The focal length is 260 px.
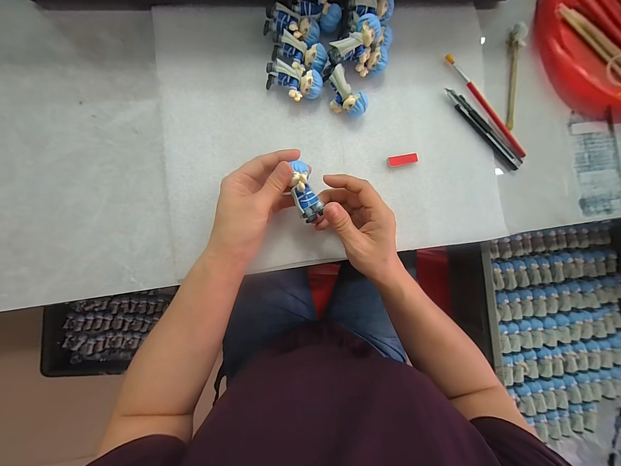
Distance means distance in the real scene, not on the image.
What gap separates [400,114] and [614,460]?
3.077 ft

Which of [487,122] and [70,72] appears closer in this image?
[70,72]

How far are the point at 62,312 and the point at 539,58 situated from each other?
4.475ft

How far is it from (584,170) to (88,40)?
648 millimetres

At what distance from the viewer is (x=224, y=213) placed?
243mm

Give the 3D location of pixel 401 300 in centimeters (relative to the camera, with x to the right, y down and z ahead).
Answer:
(9.9, 7.3, 28.3)

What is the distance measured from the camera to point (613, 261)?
603 mm

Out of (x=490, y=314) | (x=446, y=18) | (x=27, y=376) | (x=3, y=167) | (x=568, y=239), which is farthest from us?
(x=27, y=376)

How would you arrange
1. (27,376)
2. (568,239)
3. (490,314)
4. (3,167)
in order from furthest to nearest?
(27,376) → (568,239) → (490,314) → (3,167)

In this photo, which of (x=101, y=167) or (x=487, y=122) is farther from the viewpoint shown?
(x=487, y=122)

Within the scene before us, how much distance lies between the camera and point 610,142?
0.370m

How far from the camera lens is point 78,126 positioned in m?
0.286

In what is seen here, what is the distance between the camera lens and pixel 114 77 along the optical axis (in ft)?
0.966

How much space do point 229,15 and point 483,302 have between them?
2.018ft

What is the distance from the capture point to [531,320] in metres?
0.557

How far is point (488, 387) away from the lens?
302mm

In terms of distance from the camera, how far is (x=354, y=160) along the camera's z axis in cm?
32.1

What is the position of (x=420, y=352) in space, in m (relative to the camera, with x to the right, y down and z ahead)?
(0.131, 0.142, 0.311)

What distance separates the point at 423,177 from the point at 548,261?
46.6 centimetres

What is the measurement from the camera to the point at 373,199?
252 millimetres

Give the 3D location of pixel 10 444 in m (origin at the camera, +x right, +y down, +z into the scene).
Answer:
(-1.404, 0.989, 1.225)

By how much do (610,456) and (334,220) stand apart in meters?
0.913
